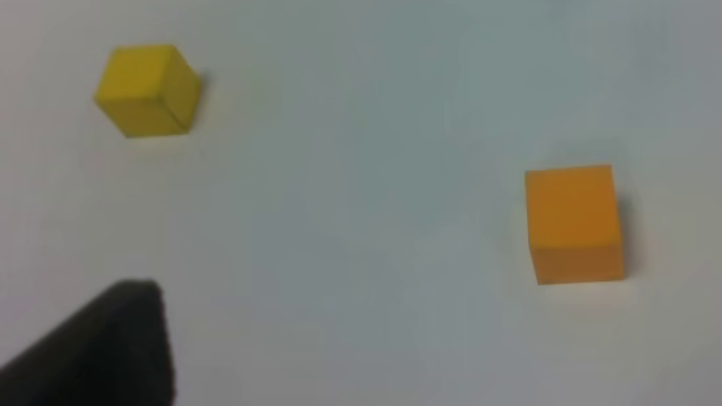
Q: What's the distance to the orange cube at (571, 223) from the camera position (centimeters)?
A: 35
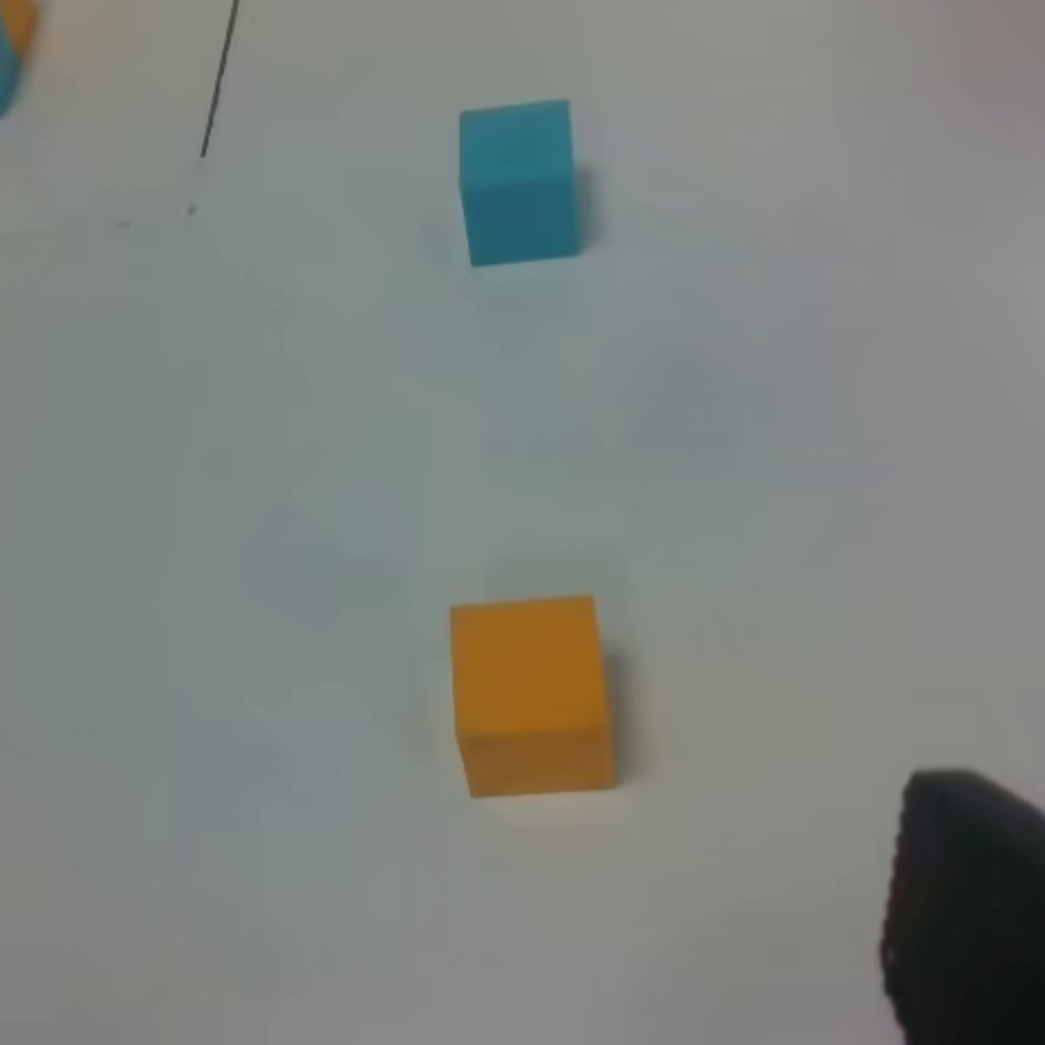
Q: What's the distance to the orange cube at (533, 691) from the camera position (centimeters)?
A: 35
